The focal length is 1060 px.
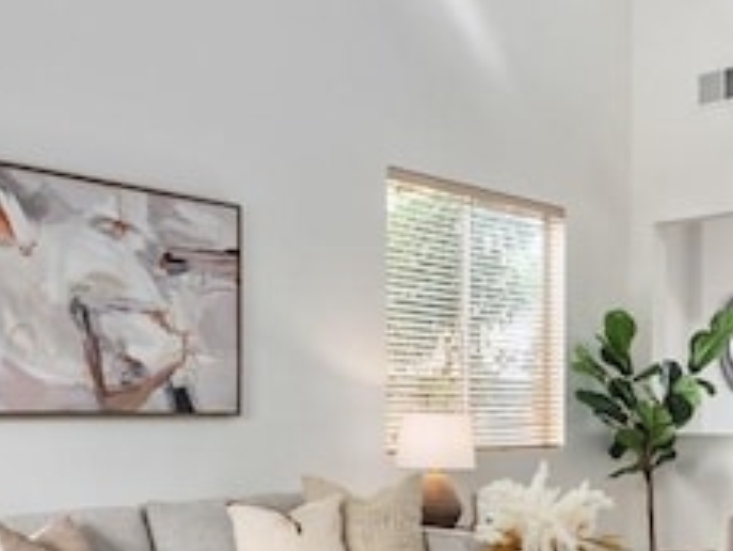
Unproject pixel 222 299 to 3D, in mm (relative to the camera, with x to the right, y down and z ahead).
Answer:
(-597, 116, 4605)

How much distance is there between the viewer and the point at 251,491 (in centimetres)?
466

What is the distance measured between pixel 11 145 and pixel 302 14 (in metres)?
1.55

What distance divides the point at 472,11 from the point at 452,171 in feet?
2.92

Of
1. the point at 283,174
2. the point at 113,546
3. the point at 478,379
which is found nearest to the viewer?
the point at 113,546

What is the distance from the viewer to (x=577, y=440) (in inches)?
244

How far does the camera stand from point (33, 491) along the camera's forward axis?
13.2 feet

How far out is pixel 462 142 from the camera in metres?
5.71

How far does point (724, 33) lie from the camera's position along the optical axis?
20.8ft

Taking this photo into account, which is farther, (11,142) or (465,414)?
(465,414)

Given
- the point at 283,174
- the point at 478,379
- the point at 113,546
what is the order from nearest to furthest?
the point at 113,546, the point at 283,174, the point at 478,379

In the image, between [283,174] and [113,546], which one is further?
[283,174]

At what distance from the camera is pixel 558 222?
6.29 meters

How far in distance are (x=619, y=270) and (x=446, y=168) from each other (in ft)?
5.35

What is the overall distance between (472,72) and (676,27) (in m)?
1.63

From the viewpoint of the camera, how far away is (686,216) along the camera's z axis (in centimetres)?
646

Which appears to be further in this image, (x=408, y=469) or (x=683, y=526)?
(x=683, y=526)

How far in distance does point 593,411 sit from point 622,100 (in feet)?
6.59

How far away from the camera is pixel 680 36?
6.57 meters

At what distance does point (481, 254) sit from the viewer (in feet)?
19.3

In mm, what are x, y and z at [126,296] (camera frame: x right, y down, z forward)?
(-927, 97, 4299)

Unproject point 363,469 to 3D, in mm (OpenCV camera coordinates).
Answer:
(-6, 943, 5071)

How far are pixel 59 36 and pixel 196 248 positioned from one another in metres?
0.94
